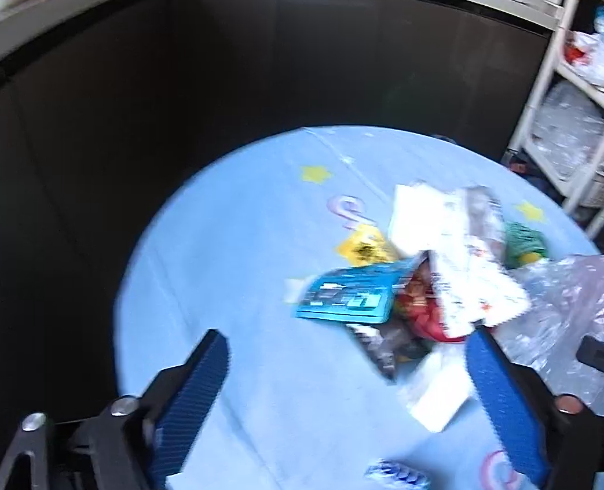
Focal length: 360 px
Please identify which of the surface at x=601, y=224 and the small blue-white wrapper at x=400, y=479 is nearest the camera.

The small blue-white wrapper at x=400, y=479.

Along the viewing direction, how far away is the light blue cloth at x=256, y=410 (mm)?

237 millimeters.

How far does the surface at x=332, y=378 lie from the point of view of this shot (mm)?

258 millimeters.

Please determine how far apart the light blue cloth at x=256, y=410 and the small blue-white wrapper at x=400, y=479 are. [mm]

112 millimeters.

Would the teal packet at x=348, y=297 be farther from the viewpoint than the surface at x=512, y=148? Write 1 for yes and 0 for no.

0

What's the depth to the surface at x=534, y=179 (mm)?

890 millimeters.

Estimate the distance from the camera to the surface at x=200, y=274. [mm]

318 millimeters.

